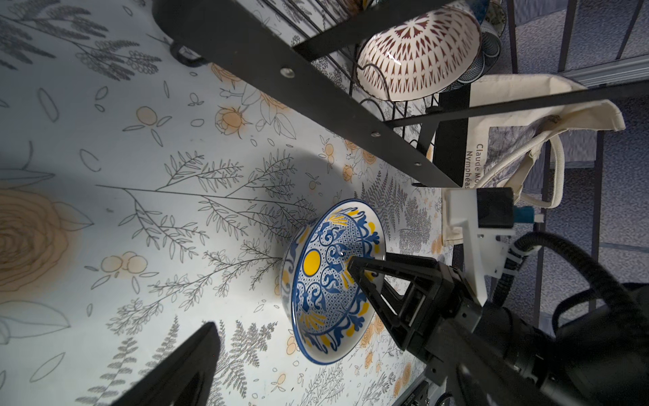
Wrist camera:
How far across, left or right, is the bowl at [333, 282] from the jaws? -> Compared with the fingertips, the bowl at [333, 282] sits off to the side by 0.5 centimetres to the right.
how far ahead along the gripper direction is the bowl at [333, 282] -> The axial distance from the jaws to the bowl at [333, 282] is 10.7 centimetres.
